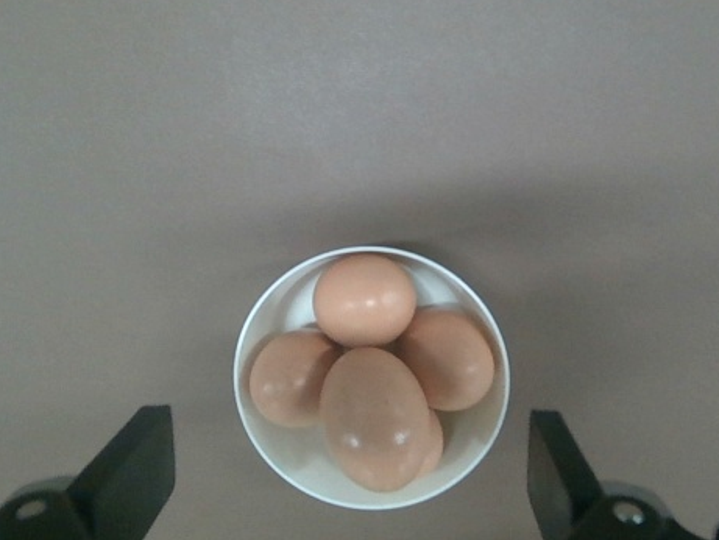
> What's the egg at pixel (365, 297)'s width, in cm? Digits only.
4.4
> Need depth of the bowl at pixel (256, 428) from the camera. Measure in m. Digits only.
0.266
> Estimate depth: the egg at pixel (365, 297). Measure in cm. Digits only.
25.4
